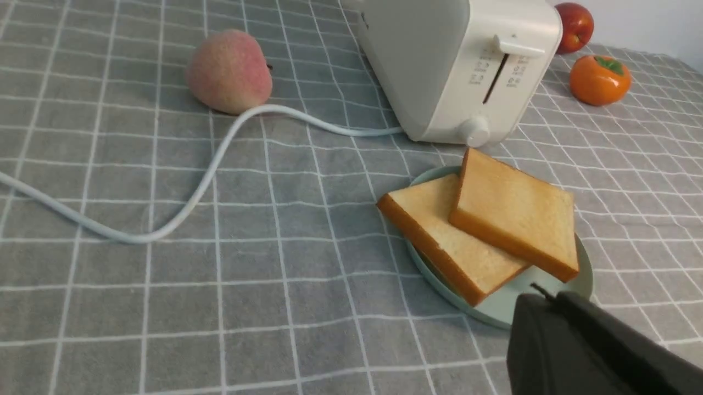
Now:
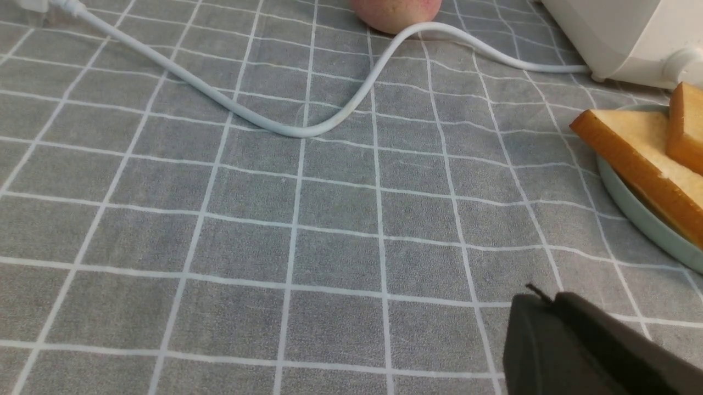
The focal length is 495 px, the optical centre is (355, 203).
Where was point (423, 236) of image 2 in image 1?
[258, 323]
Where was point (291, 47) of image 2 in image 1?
[135, 140]
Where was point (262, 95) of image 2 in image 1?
[109, 201]
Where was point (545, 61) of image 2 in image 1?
[370, 123]
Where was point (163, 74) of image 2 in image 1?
[10, 193]
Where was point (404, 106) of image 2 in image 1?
[244, 190]
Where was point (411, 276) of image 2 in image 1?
[246, 363]
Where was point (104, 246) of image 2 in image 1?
out of view
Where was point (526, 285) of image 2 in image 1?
[337, 356]
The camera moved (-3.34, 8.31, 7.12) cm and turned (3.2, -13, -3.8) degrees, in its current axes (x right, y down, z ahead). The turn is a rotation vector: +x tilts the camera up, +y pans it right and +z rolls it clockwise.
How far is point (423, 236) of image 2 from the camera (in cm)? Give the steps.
Match in image 1: (258, 323)
Lens distortion: small
Without the rotation = (258, 323) rotated by (-3.2, 13, 3.8) degrees = (362, 347)
Shift in y = 347 − 236 = 111 px
Pixels from centre = 347 − 203 = 144 px
Depth = (focal length × move down − pixels from centre × move ahead) ÷ shift = (495 × 8.31 − 144 × 7.12) ÷ 111 = (4113.45 − 1025.28) ÷ 111 = 3088.17 ÷ 111 = 27.8 cm
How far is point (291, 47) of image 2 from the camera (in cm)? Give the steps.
Match in image 1: (135, 140)
Lens distortion: small
Without the rotation = (135, 140) rotated by (-3.2, 13, 3.8) degrees = (263, 162)
Shift in y = 162 − 47 = 115 px
Pixels from centre = 162 − 203 = -41 px
Depth = (focal length × move down − pixels from centre × move ahead) ÷ shift = (495 × 8.31 − (-41) × 7.12) ÷ 115 = (4113.45 − (-291.92)) ÷ 115 = 4405.37 ÷ 115 = 38.3 cm
